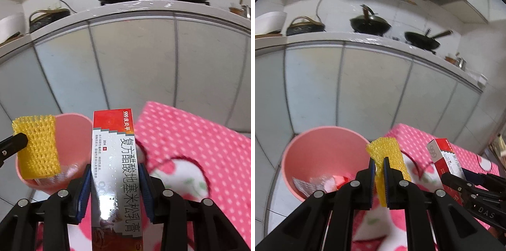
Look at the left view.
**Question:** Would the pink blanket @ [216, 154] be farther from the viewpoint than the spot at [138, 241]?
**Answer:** yes

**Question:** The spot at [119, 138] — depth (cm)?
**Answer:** approx. 11.9cm

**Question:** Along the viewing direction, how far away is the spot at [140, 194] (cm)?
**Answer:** approx. 9.4cm

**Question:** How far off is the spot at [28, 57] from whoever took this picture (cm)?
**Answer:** approx. 58.9cm

